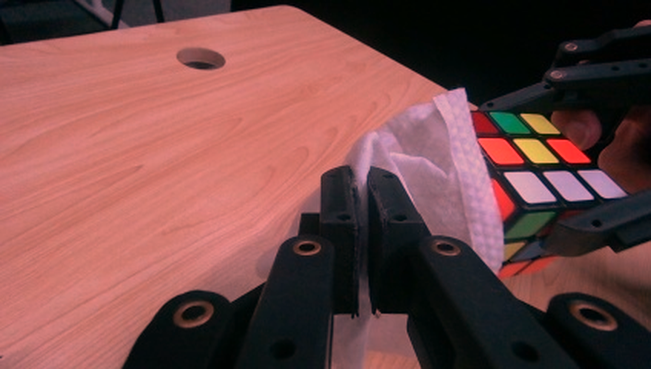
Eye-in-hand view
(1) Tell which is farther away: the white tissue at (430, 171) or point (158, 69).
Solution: Point (158, 69).
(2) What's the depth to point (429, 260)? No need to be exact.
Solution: About 66 mm.
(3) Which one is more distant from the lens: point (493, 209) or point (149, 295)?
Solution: Point (149, 295).
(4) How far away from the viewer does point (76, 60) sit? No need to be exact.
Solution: About 302 mm.
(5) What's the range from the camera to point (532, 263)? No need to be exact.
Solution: About 145 mm.
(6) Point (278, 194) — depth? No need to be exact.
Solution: About 251 mm.
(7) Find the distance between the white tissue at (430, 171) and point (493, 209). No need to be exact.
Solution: About 23 mm.
